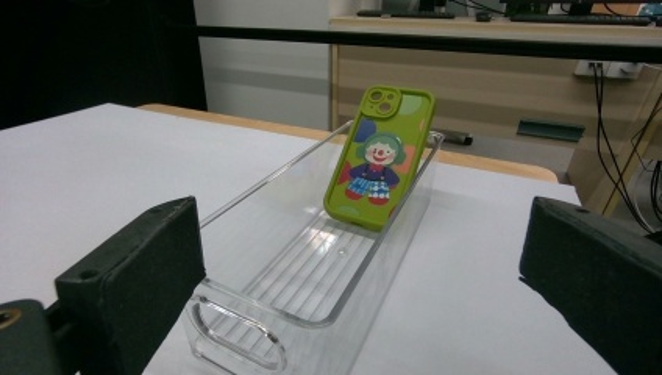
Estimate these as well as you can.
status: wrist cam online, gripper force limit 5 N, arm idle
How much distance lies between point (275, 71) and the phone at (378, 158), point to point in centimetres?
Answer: ~146.8 cm
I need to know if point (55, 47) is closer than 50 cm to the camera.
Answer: No
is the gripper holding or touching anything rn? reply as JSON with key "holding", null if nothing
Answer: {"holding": null}
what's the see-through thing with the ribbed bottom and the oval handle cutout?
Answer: clear plastic bin
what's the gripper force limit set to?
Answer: 5 N
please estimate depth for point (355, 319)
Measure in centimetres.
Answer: I'd estimate 17.0 cm.
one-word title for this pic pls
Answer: Clown
